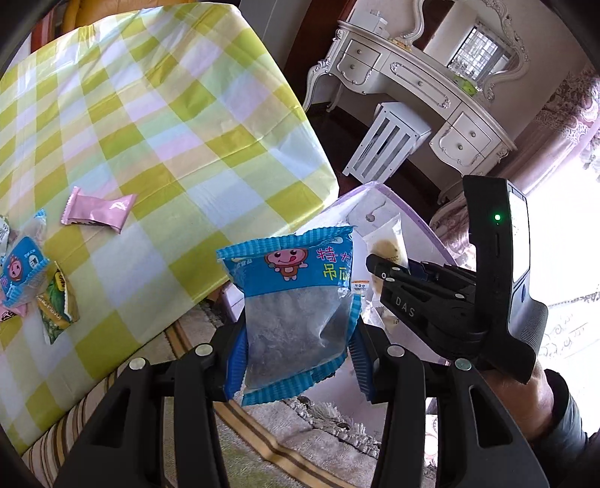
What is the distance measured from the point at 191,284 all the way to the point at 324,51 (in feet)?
5.021

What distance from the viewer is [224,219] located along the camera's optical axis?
0.650 ft

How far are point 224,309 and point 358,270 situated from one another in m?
0.261

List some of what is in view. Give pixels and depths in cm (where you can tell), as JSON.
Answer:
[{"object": "table", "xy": [158, 124], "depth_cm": 22.3}, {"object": "green packet", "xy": [56, 304]}, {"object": "blue snack packet", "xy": [296, 300], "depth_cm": 9.8}, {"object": "pink wrapper", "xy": [98, 210]}]

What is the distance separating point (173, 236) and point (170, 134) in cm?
14.8

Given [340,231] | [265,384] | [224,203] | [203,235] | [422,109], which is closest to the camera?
[265,384]

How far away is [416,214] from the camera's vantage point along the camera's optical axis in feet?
1.119

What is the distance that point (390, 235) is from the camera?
0.202m

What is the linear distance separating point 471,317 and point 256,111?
0.976 feet

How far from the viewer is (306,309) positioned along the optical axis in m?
0.097

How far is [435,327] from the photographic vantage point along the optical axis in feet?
0.348

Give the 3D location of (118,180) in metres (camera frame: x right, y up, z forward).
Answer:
(-0.188, 0.072, 0.176)

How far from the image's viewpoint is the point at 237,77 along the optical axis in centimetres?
23.0

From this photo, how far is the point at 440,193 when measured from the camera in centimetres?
147.6

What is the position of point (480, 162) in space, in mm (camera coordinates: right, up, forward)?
(919, 450, 859)

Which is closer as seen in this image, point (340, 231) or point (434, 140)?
point (340, 231)

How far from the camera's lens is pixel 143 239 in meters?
0.163

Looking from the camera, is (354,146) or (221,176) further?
(354,146)
